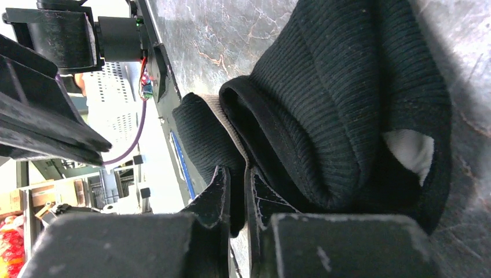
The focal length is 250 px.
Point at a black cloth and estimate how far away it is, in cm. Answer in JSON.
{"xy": [343, 84], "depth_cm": 7.6}
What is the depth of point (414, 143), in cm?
7.5
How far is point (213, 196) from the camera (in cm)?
9.3
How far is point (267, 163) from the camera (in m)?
0.121
